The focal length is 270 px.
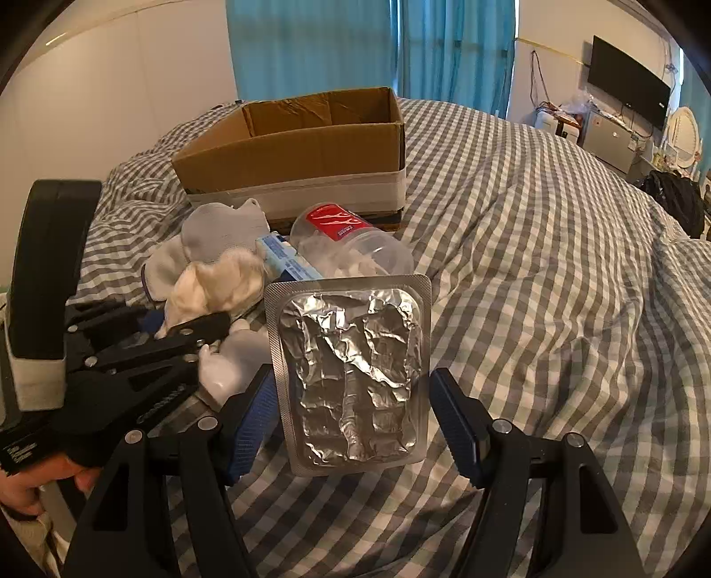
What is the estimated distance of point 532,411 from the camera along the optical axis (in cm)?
13.0

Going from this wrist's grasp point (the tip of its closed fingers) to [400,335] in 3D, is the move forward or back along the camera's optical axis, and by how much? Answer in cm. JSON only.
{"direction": "back", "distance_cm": 2.7}

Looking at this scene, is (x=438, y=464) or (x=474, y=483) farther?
(x=438, y=464)

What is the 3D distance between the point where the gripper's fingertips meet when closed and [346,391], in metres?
0.03

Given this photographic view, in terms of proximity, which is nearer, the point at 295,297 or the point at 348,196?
the point at 295,297

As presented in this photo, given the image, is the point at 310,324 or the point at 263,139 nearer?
the point at 310,324

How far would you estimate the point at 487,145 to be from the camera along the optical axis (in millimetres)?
364

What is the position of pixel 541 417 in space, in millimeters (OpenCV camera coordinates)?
(113, 72, 126)

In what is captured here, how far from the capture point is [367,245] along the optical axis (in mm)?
168

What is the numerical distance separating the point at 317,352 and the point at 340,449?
1.60 inches

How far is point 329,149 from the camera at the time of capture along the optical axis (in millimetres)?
181

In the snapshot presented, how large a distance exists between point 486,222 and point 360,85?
1.62 meters

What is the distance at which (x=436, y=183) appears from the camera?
28.4cm

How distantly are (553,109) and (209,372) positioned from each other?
201.1cm

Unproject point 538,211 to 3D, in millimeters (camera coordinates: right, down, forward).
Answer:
(194, -92, 233)

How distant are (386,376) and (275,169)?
177mm

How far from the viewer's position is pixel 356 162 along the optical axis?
0.19 m

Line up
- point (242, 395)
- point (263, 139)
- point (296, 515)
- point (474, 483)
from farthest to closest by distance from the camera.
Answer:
1. point (263, 139)
2. point (296, 515)
3. point (242, 395)
4. point (474, 483)

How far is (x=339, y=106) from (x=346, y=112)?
12 mm

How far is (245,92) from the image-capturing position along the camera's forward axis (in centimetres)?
74.2

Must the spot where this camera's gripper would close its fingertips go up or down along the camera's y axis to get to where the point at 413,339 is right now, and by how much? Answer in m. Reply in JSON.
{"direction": "up", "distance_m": 0.021}

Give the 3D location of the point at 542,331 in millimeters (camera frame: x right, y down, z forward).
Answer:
(129, 22, 156)

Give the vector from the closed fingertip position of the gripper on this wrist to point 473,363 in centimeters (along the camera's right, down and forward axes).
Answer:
(7.0, 0.2, 2.1)

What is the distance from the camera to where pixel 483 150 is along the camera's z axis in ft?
1.17

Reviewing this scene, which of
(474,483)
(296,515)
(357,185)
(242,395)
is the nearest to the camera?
(474,483)

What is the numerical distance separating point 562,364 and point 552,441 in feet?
0.35

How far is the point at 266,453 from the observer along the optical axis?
135 mm
